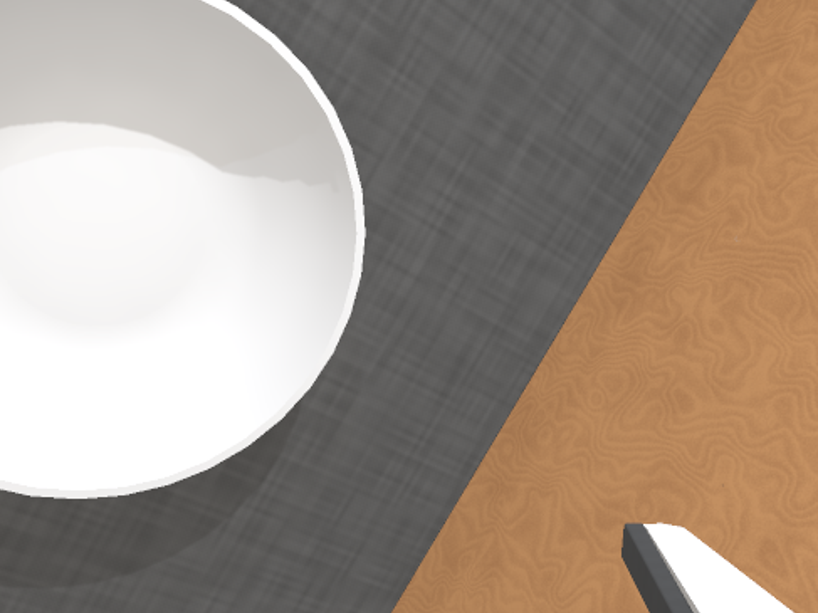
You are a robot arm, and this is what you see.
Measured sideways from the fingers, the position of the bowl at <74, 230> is 8 cm left.
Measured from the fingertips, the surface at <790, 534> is 27 cm away.
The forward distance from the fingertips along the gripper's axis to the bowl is 19 cm.
